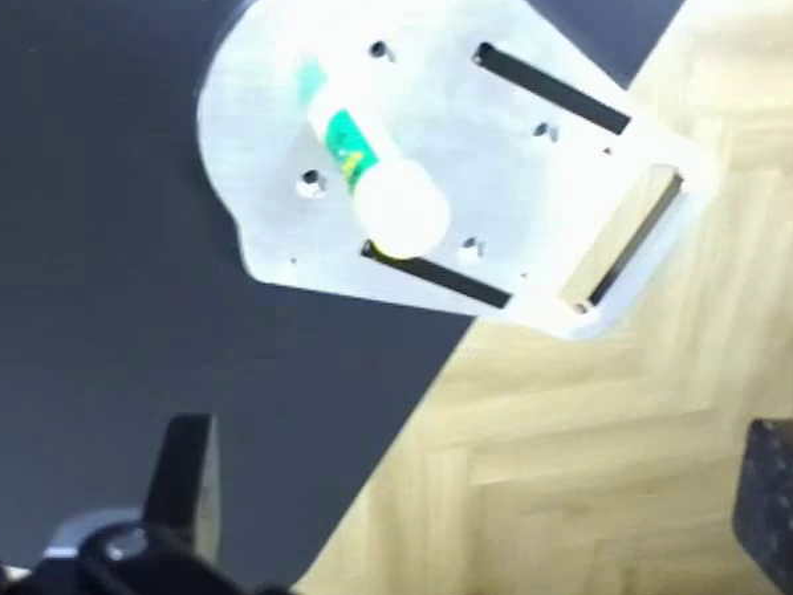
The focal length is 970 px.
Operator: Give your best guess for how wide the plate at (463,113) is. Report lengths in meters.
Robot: 0.176
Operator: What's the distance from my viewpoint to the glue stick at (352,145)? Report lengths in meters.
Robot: 0.418
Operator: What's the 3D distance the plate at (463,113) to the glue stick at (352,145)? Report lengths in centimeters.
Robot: 9.3
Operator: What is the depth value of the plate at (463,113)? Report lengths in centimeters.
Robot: 48.3
